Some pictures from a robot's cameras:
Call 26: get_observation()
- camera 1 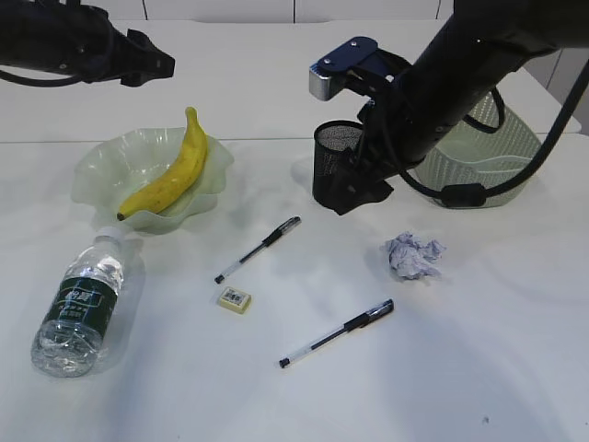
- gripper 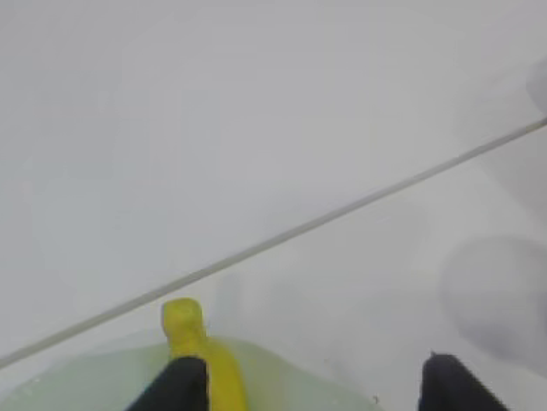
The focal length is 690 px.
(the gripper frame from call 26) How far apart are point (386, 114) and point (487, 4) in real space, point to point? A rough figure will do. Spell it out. one hundred seventy millimetres
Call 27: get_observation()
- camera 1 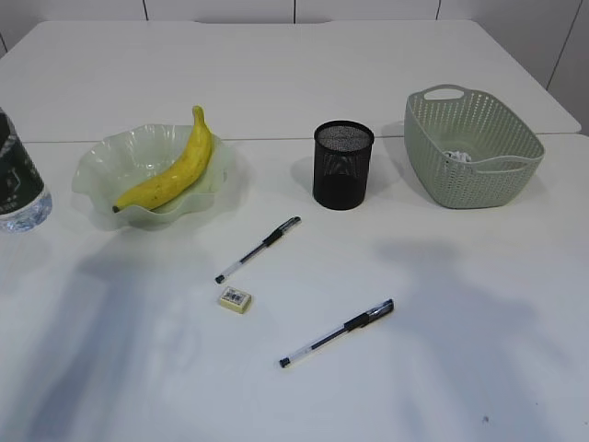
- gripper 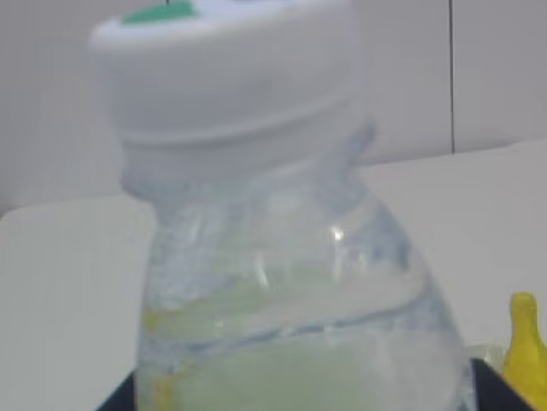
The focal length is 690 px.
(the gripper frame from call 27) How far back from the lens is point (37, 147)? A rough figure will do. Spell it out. one thousand fourteen millimetres
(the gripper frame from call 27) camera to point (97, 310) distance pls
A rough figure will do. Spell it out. six hundred eighty-six millimetres
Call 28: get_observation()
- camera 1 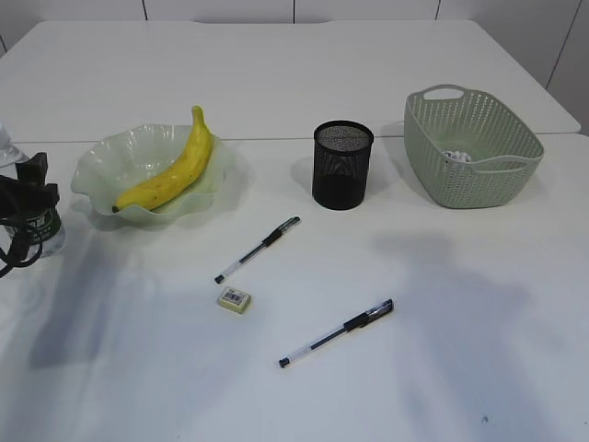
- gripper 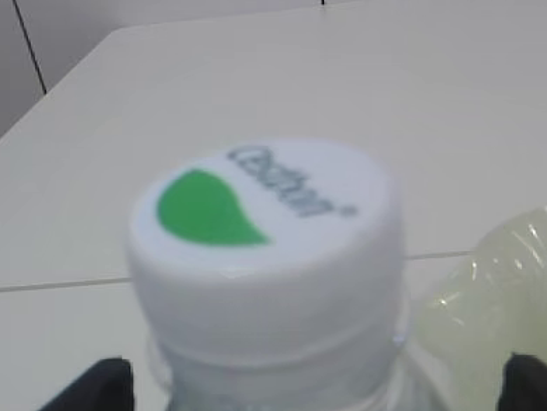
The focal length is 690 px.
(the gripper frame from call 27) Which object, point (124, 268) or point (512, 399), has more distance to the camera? point (124, 268)
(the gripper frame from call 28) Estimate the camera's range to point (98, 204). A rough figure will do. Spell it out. four hundred eighty-six millimetres
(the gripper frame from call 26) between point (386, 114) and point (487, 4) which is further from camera point (487, 4)
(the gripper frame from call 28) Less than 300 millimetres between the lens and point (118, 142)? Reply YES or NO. NO
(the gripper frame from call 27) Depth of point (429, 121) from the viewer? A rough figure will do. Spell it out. one thousand fifty-five millimetres
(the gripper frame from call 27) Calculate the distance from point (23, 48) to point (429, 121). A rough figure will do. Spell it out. five hundred ninety-three millimetres
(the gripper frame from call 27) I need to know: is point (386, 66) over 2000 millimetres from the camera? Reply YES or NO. NO
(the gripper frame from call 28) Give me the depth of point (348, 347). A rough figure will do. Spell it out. seventy-three millimetres
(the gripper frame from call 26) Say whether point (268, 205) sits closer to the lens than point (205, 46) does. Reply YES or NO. YES
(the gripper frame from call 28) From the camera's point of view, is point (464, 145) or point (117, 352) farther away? point (464, 145)
